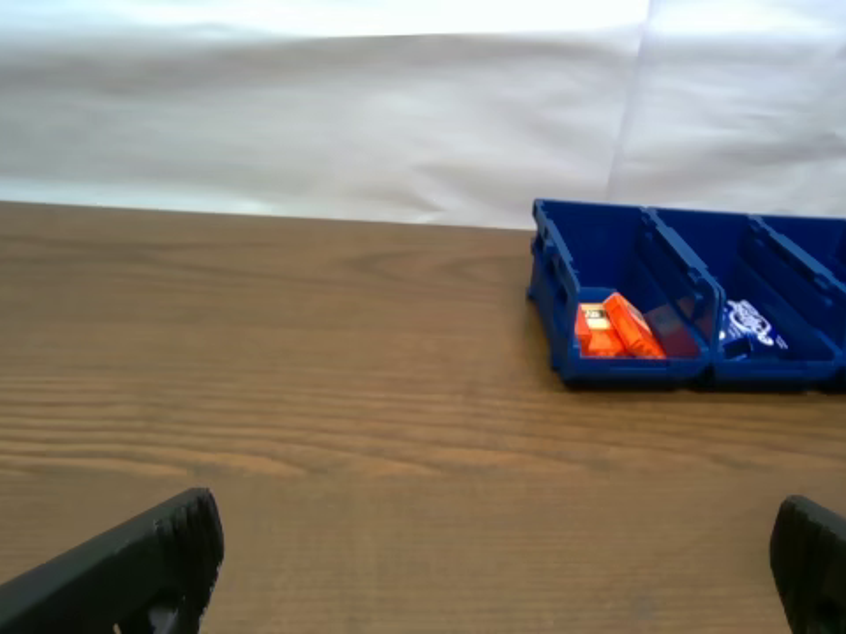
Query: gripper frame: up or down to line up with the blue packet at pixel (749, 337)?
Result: Shift down.
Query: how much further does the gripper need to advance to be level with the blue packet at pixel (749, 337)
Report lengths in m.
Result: Close to 0.299 m.
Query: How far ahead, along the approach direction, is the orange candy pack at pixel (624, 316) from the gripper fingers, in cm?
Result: That'd be 32.3 cm.
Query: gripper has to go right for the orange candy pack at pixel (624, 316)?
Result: yes
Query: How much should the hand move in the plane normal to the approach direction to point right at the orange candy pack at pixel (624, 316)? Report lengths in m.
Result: Shift 0.085 m right and 0.118 m down.
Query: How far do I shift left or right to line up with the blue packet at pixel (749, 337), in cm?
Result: About 17.0 cm right, I think.
